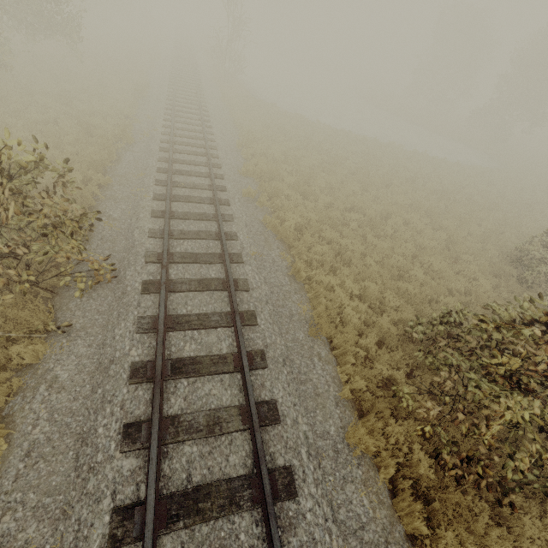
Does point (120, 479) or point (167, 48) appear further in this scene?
point (167, 48)

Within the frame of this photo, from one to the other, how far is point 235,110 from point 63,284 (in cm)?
1795

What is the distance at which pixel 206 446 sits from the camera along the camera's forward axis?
431 centimetres

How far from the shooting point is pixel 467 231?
13.5m

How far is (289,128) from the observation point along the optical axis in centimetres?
1888

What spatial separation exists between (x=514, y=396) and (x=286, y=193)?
1006 centimetres

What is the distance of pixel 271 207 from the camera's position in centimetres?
1088

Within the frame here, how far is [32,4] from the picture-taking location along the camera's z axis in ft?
45.9

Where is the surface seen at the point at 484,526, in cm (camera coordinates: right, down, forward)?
(354, 425, 462)

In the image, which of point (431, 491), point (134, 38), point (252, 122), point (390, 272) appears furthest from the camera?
point (134, 38)

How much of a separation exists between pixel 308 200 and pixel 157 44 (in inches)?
1289

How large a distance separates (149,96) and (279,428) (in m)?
20.5

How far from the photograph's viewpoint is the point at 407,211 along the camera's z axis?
547 inches

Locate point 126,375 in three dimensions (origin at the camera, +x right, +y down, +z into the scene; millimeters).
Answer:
(-2596, 1784, 4816)

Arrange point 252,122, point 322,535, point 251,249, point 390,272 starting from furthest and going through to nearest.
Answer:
1. point 252,122
2. point 390,272
3. point 251,249
4. point 322,535

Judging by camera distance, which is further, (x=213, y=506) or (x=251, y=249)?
(x=251, y=249)

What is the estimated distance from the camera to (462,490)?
511 centimetres

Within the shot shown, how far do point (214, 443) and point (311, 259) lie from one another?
6.32m

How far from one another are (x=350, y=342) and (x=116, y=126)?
48.4 ft

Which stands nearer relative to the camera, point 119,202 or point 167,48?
point 119,202

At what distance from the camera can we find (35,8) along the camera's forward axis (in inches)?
558

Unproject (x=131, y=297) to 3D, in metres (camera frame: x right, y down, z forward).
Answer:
(-3.13, 0.52, 6.01)
